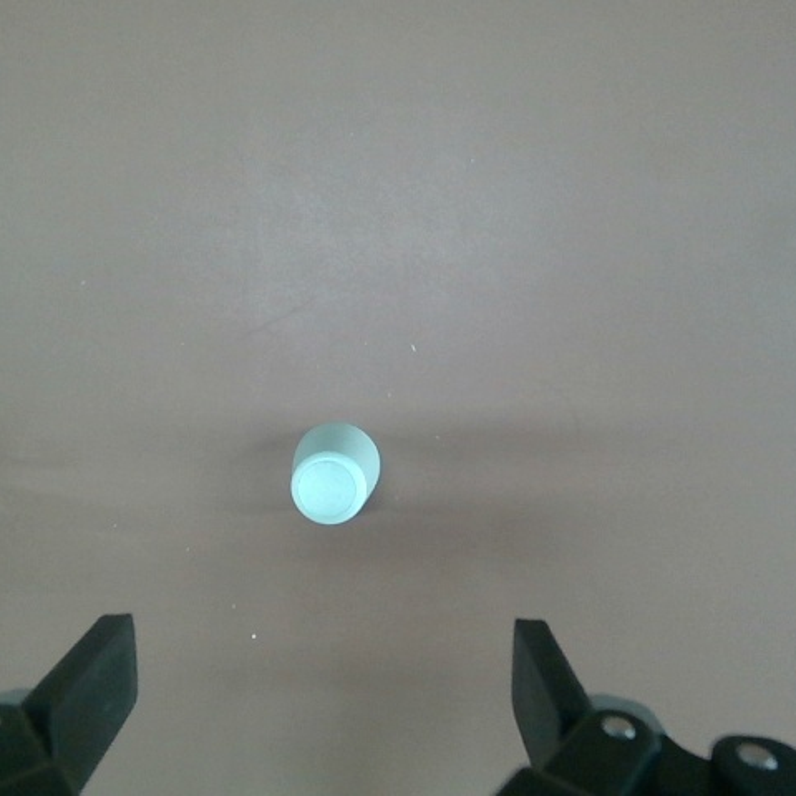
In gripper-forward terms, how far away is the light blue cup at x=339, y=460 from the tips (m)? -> 0.315 m
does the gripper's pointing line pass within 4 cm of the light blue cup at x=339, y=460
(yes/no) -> Yes
